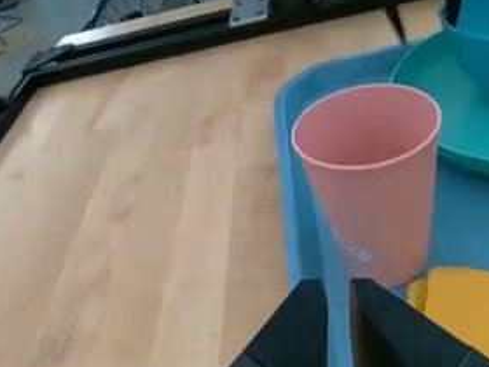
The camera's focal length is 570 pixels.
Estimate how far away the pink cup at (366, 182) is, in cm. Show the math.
Actual size ≈ 6.9 cm
Endpoints: (309, 177), (432, 189)
Size in pixels = sqrt((432 - 309)^2 + (189 - 177)^2) = 124 px
Distance from the camera = focal length * actual size / size in pixels = 570 * 6.9 / 124 = 31.7 cm
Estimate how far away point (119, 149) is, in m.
0.583
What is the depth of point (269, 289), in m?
0.385
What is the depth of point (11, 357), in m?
0.393
